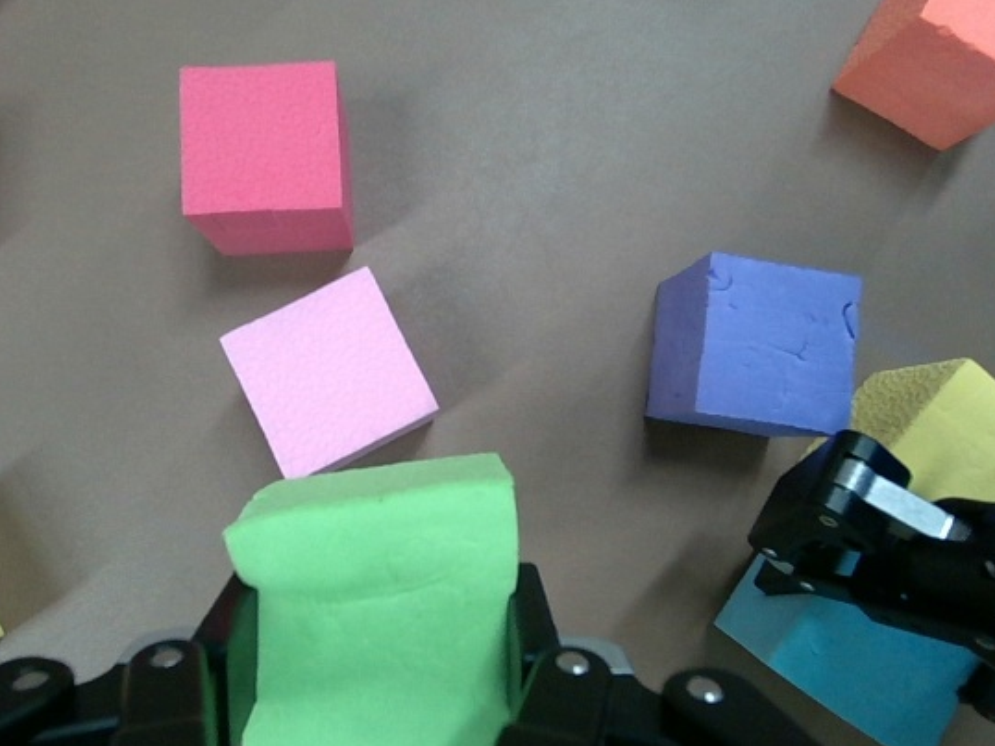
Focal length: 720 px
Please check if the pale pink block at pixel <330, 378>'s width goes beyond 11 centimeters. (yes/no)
No.
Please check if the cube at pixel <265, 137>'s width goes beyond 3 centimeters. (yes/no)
Yes.
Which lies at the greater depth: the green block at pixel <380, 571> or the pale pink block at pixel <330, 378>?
pale pink block
